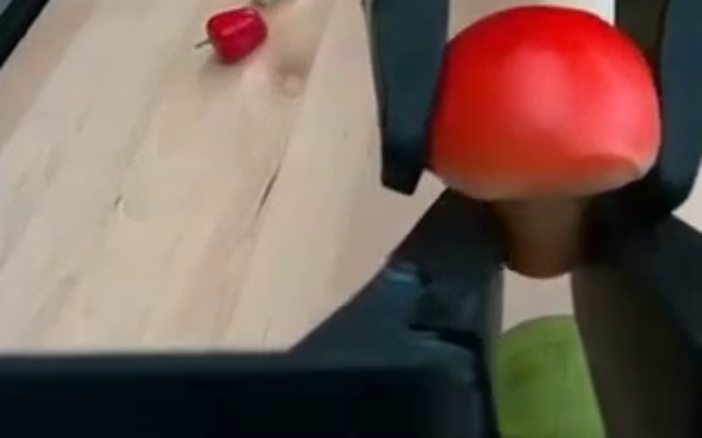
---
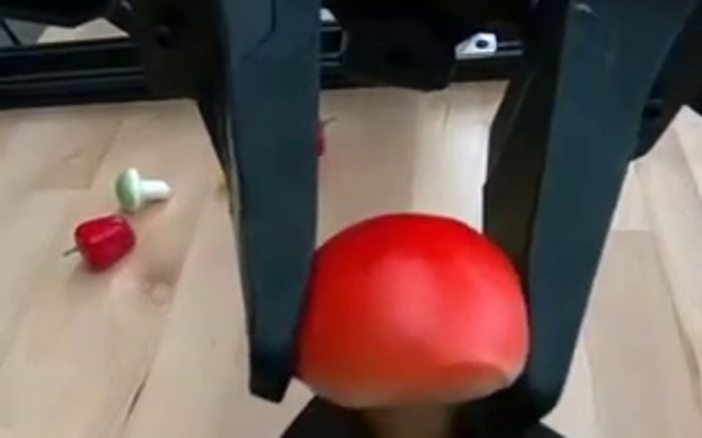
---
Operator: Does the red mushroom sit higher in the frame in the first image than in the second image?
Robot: Yes.
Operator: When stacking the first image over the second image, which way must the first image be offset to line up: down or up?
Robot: Down.
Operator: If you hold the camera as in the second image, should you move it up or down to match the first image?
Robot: Down.
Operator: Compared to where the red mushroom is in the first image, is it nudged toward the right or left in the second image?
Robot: Left.
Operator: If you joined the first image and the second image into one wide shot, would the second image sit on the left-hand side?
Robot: No.
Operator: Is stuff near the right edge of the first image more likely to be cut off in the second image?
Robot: No.
